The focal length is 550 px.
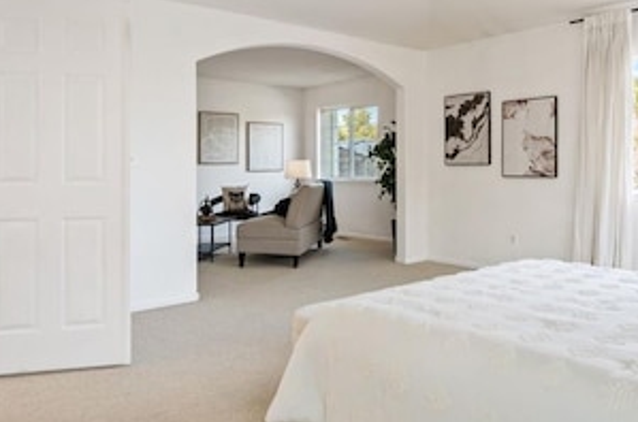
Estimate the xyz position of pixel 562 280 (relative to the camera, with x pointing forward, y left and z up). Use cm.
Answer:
(251, -116, -32)

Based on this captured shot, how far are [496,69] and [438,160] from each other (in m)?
1.29

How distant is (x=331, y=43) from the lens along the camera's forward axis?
565cm

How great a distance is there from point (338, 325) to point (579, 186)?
3.56 metres

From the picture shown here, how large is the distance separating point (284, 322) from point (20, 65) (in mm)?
2393

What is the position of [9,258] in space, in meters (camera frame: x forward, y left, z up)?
(3.43, 1.73, -0.25)

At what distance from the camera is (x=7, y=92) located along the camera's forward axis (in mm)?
3360

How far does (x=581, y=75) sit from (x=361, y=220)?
4.51 metres

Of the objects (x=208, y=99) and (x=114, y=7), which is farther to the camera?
(x=208, y=99)

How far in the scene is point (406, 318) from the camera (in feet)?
6.47

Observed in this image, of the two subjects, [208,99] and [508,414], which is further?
[208,99]

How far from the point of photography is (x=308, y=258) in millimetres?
6852

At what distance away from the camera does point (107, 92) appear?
11.4ft

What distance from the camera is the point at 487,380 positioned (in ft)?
5.26

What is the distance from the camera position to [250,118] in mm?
9004

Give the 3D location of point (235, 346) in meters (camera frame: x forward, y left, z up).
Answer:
(3.75, 0.50, -0.86)

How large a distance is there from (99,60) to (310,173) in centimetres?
551

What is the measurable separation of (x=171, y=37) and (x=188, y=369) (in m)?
2.82

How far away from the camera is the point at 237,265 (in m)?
6.66

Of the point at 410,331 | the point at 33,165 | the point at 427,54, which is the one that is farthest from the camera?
the point at 427,54

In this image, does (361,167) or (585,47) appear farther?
(361,167)

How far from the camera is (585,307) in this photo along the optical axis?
6.62 ft

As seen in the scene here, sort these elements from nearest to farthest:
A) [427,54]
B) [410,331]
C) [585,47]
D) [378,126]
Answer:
[410,331]
[585,47]
[427,54]
[378,126]
